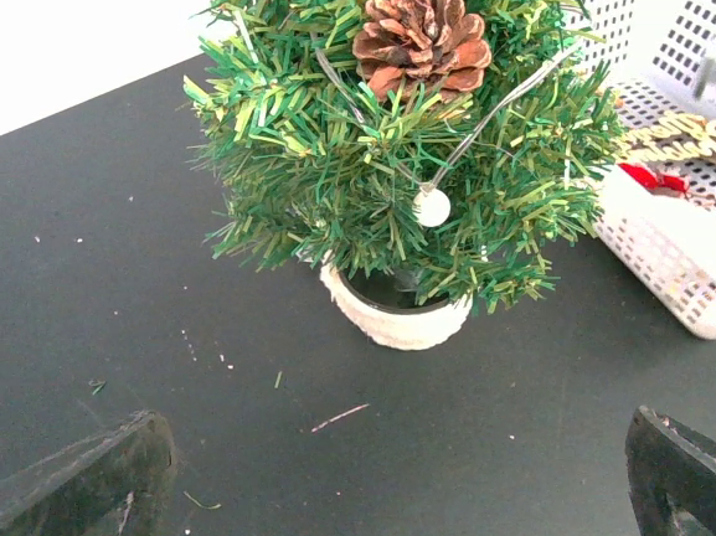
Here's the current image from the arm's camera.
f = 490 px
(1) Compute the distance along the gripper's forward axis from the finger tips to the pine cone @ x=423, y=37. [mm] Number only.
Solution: 89
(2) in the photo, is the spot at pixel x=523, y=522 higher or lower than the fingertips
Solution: lower
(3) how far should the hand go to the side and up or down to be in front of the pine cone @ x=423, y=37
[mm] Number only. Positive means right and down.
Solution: +5, -71
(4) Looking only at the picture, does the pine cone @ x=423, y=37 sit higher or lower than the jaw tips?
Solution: higher
